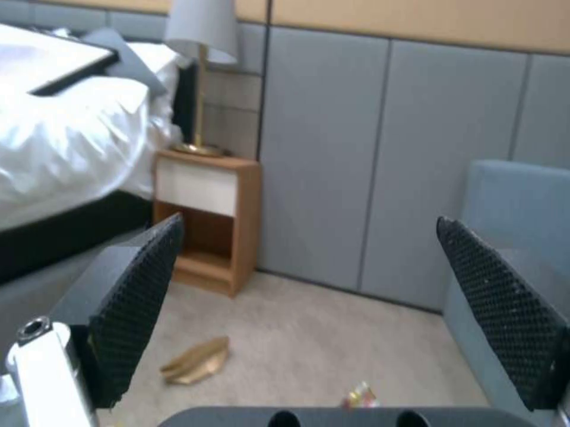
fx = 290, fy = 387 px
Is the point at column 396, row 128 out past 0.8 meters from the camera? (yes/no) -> yes
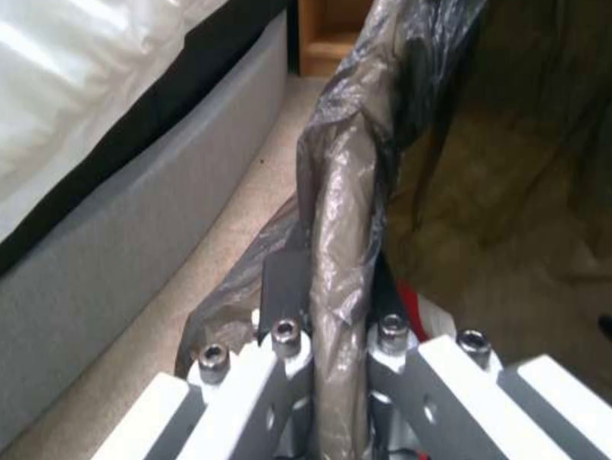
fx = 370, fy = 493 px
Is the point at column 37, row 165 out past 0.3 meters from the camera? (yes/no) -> yes
